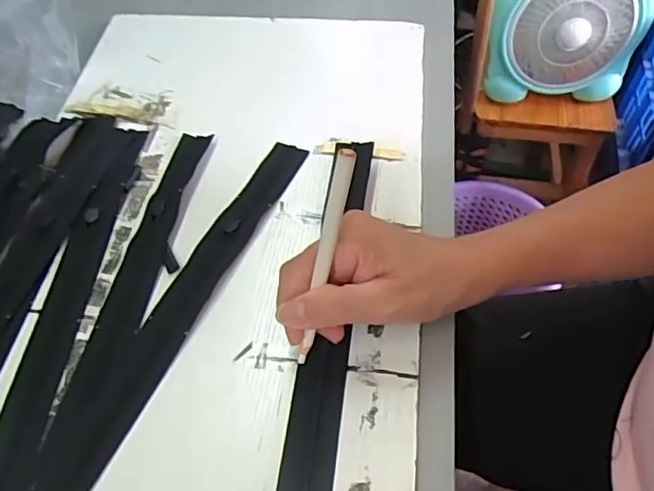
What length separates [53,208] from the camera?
40.9cm

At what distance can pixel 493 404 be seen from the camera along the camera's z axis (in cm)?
45.7

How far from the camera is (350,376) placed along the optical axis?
13.44 inches

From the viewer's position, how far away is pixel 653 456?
1.192 ft

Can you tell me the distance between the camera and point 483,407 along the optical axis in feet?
1.504

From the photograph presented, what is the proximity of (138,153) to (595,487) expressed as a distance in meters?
0.445

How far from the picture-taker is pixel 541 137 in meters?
0.919

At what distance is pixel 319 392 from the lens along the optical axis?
339 mm

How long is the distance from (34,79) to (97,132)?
0.338 feet

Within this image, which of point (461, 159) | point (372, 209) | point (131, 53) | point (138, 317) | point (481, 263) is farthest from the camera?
point (461, 159)

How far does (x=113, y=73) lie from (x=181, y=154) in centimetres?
13.8

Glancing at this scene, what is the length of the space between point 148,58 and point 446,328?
37.9 cm

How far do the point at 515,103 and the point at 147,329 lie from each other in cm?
75.9

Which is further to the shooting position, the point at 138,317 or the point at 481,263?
the point at 138,317

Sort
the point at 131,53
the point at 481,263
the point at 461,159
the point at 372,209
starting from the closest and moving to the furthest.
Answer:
the point at 481,263
the point at 372,209
the point at 131,53
the point at 461,159

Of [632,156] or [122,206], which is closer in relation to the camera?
[122,206]

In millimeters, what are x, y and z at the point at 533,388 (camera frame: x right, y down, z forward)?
(169, 117, 452)

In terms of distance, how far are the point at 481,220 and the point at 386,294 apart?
30.76 inches

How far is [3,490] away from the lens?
309 millimetres

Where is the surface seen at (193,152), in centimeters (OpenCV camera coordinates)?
(-10.9, -7.6, 45.1)

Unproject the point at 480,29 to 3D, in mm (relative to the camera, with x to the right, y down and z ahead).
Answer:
(226, -317, 809)

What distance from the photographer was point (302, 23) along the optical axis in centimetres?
53.6

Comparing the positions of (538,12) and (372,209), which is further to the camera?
(538,12)
